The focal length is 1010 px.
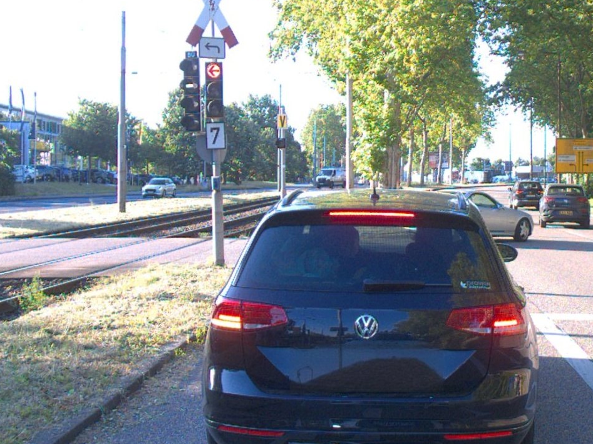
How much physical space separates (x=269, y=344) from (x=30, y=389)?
8.87 ft

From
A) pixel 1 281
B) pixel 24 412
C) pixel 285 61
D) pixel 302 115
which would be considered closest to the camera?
pixel 24 412

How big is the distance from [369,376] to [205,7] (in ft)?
38.0

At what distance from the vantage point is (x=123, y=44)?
43.5 metres

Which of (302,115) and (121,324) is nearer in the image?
(121,324)

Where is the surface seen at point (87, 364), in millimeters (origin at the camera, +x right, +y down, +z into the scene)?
(-1543, 1013, 7841)

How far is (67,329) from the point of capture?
9620 millimetres

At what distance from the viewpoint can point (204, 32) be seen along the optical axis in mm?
15554

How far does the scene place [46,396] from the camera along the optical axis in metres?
6.79

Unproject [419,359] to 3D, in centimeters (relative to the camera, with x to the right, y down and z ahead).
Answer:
(57, 61, 471)

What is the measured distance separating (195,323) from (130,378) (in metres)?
2.57

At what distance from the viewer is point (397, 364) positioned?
185 inches

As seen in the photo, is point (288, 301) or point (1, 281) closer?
point (288, 301)

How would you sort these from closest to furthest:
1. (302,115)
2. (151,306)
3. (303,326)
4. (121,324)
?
(303,326) < (121,324) < (151,306) < (302,115)

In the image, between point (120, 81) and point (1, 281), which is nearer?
point (1, 281)

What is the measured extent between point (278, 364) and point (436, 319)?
76 centimetres

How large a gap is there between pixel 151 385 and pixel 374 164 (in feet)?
109

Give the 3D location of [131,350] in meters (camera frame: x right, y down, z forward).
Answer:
(-1.33, 0.99, 8.47)

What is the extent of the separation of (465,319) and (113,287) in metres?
9.52

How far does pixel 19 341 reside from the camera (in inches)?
344

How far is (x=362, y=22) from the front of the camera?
36549 mm

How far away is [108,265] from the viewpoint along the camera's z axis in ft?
58.7

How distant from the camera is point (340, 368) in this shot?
4.76 m
